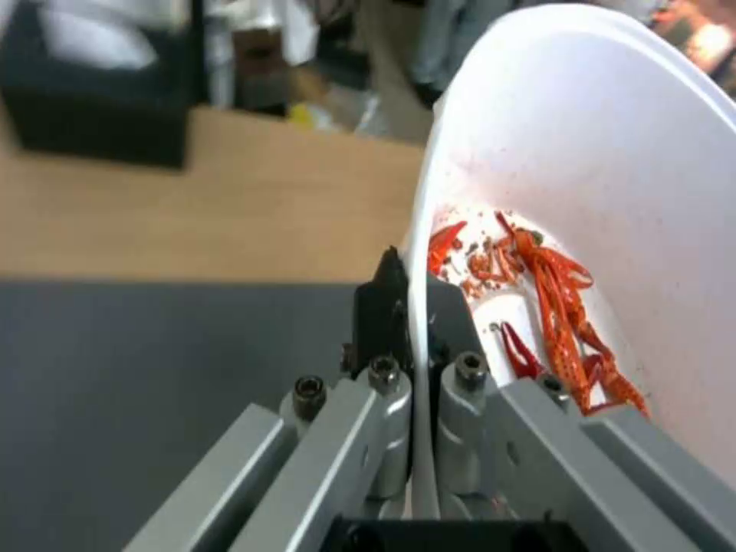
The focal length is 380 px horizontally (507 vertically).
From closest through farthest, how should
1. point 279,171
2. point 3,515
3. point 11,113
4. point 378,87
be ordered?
point 3,515, point 11,113, point 279,171, point 378,87

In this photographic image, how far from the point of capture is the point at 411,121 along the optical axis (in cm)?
214.5

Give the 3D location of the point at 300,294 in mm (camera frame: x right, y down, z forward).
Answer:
(-94, 19, 514)

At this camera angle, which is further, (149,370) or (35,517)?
(149,370)

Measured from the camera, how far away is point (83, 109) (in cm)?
43.6

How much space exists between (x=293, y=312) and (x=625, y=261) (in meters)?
0.37

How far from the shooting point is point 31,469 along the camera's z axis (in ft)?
1.14

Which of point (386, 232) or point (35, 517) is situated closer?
point (35, 517)

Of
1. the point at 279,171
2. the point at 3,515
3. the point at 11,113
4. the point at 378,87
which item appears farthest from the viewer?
the point at 378,87

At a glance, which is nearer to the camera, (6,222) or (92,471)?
(92,471)

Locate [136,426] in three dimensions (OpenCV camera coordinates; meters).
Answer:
(-0.244, 0.119, 0.388)

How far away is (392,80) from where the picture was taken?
7.369 ft

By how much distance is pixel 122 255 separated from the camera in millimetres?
461

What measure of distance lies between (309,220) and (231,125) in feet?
0.61

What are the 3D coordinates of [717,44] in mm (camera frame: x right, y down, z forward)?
(1042, -518, 1108)

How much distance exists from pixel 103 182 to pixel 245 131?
0.21 meters

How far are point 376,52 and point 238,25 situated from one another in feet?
5.17

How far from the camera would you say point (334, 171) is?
2.106ft

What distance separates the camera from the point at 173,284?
0.47 m

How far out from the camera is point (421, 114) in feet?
7.22

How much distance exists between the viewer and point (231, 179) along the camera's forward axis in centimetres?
56.4

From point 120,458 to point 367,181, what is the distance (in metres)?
0.46

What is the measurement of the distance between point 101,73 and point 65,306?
21.6 centimetres
